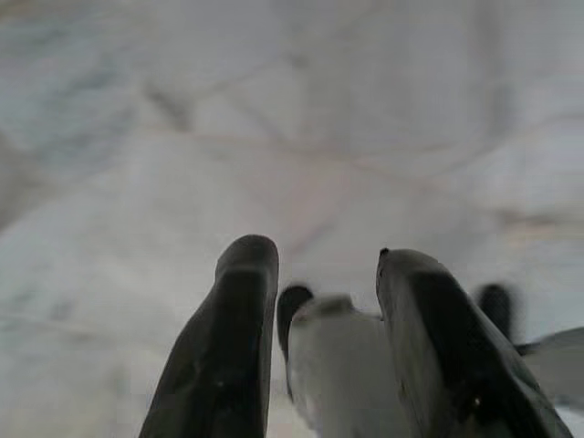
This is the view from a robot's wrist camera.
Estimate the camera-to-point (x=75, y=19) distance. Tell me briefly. Point (x=75, y=19) lies at roughly 70.4 cm from the camera.
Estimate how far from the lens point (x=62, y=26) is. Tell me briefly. Point (x=62, y=26) appears at a camera distance of 70.4 cm.
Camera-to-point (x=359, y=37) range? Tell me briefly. The camera is separated from point (x=359, y=37) by 72.5 cm.
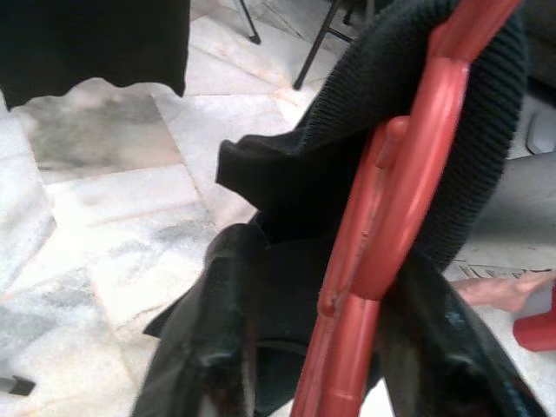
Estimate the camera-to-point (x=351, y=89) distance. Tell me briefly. Point (x=351, y=89) lies at roughly 8.5 cm from the camera.
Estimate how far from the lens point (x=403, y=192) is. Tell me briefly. Point (x=403, y=192) appears at a camera distance of 6.3 cm.
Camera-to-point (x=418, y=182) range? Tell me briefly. The camera is separated from point (x=418, y=182) by 6.2 cm.
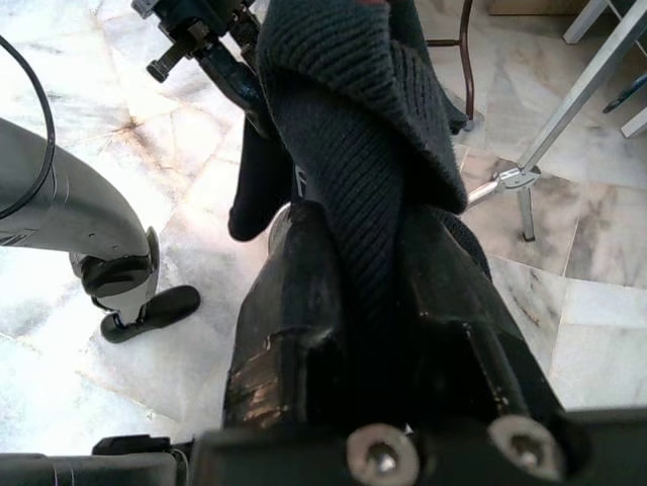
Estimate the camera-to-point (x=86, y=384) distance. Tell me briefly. Point (x=86, y=384) lies at roughly 76.7 cm from the camera.
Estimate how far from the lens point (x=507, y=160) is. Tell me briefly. Point (x=507, y=160) appears at a camera distance of 114.7 cm.
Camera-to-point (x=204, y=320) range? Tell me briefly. The camera is separated from point (x=204, y=320) by 84.7 cm.
